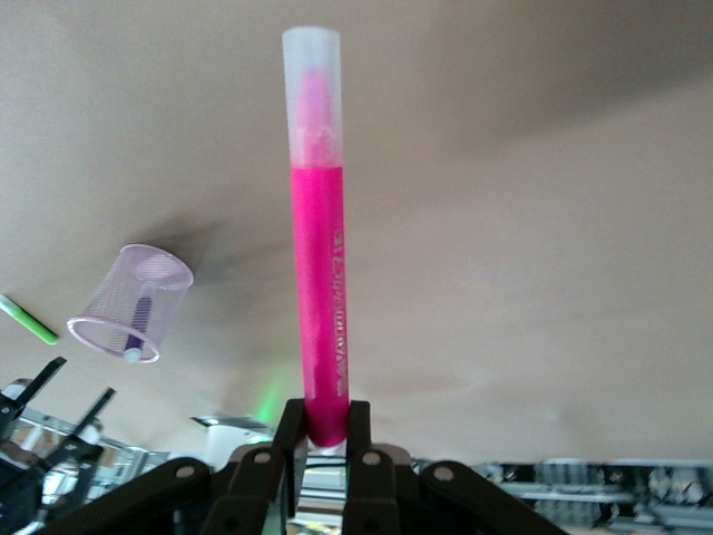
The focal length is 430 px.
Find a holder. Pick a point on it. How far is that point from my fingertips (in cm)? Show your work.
Where the fingertips would meet: at (330, 426), depth ≈ 16.4 cm
Holder: at (132, 304), depth ≈ 41.7 cm
Forward = object depth - fingertip depth = 41.7 - 16.4 = 25.3 cm
Right of the fingertips ≈ -21.0 cm
Down from the fingertips ≈ -2.5 cm
Distance = √(forward² + right² + down²) = √(25.3² + (-21.0)² + (-2.5)²) = 33.0 cm
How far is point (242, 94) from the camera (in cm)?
29.1
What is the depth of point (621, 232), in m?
0.328
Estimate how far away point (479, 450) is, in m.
0.815
